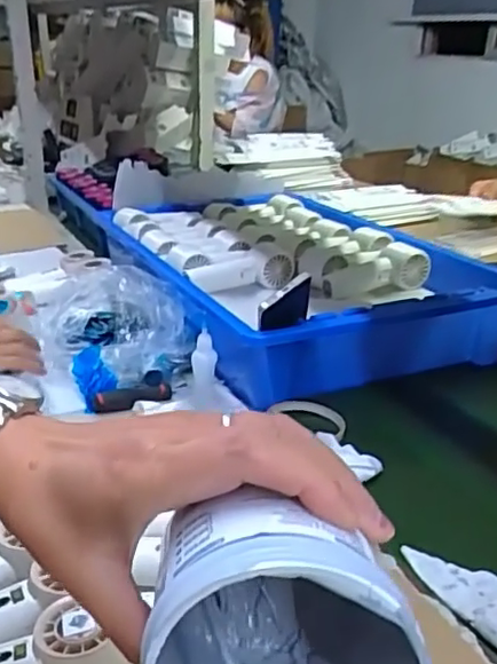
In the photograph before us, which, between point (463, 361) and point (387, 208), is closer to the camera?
point (463, 361)

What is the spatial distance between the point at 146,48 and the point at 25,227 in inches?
24.77

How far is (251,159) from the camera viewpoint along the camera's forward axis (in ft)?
6.219

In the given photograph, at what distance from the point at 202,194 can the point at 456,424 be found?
743 millimetres

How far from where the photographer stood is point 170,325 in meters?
0.908

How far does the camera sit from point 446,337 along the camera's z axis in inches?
34.31

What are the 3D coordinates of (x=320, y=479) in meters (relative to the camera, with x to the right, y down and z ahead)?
(0.026, 0.055, 0.253)

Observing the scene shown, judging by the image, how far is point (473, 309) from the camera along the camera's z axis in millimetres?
855

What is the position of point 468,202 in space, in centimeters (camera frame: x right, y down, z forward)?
(44.8, -26.0, 150.8)

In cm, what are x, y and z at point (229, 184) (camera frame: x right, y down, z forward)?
(-3.9, -27.5, 135.1)

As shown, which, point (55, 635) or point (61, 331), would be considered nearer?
point (55, 635)

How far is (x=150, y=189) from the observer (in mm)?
1355

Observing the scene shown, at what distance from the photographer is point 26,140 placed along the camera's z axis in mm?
1965

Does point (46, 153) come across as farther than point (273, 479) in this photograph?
Yes

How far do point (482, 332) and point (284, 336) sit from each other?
0.299 m

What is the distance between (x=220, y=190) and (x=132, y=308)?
1.570 ft

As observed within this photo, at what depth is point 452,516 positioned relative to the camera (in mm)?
658

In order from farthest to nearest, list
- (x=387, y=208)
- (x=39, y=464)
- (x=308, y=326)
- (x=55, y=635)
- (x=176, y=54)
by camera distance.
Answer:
(x=176, y=54) > (x=387, y=208) > (x=308, y=326) > (x=55, y=635) > (x=39, y=464)

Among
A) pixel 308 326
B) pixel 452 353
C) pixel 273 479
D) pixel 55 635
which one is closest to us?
pixel 273 479

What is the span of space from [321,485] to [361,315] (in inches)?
21.98

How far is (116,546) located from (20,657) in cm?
19.6

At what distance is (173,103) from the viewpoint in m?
1.867

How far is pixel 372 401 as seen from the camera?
836 mm
